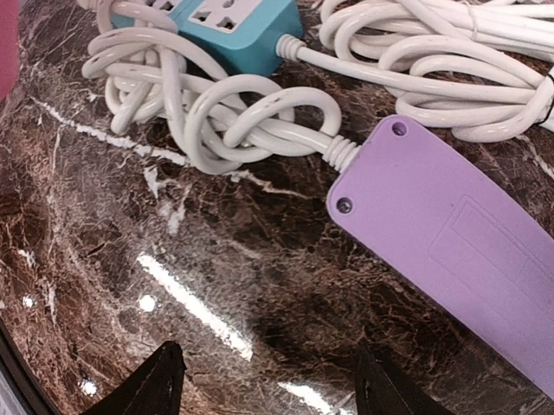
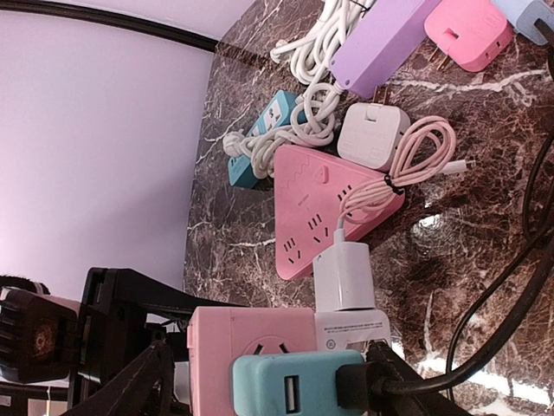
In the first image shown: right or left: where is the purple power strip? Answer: right
